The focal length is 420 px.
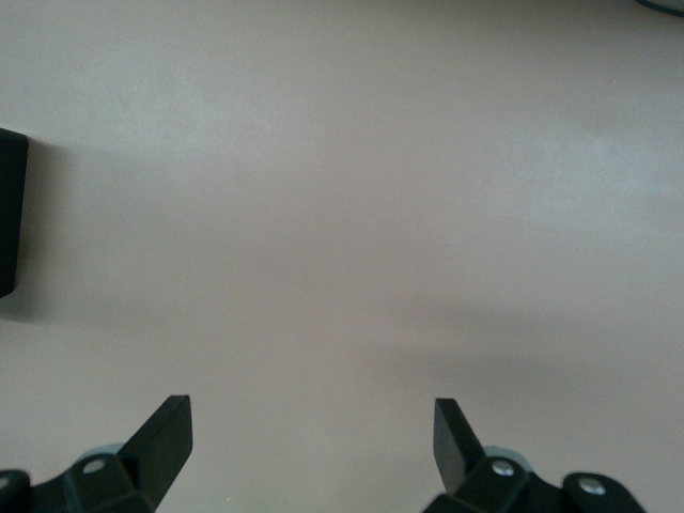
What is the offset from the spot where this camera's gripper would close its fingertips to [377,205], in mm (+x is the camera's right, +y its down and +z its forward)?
(56, -131, 398)

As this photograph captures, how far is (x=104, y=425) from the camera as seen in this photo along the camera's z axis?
0.604m

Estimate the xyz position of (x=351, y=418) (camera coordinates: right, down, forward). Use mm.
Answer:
(9, 235, 604)

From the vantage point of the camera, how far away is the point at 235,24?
527mm

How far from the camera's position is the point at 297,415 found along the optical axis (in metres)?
0.603

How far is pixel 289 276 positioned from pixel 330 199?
121 millimetres

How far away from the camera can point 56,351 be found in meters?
0.587

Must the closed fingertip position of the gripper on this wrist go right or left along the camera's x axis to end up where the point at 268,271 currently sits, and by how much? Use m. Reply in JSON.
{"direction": "left", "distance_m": 0.094}

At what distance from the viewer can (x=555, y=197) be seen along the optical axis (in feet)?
1.842

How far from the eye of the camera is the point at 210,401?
1.967ft

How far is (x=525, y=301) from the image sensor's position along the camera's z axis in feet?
1.910

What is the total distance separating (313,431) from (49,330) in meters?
0.405

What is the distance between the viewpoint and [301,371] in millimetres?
594

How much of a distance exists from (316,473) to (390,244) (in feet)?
1.187

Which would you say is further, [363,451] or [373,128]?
[363,451]

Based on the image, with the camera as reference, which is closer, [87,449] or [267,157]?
[267,157]

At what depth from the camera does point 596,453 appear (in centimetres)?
61.3

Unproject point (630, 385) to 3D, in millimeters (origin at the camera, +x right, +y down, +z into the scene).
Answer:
(418, 186, 600)

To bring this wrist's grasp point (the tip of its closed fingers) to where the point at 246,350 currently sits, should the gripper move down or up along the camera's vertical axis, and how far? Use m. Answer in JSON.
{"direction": "down", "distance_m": 0.071}

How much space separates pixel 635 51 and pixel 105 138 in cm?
70.7

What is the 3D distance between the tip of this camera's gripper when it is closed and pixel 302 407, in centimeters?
46.8

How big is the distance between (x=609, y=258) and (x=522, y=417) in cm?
26.1

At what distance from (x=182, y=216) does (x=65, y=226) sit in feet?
0.531

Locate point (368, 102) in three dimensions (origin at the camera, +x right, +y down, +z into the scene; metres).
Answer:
(0.031, -0.205, 0.542)

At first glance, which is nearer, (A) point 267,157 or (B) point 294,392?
(A) point 267,157
